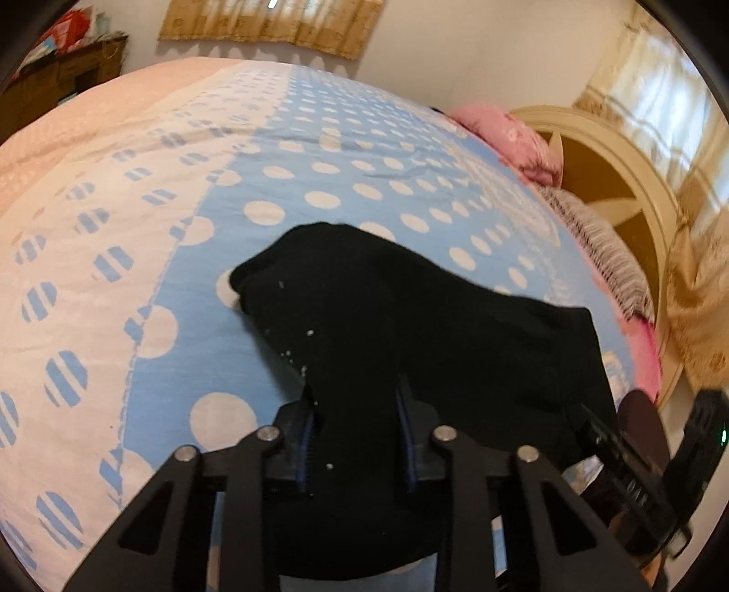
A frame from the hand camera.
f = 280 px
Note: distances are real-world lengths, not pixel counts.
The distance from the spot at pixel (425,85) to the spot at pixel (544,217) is 188.6 centimetres.
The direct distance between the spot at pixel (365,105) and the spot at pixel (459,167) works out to 32.2 centimetres.
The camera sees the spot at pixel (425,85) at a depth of 165.0 centimetres.
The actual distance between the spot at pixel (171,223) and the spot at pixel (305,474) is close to 17.3 centimetres.
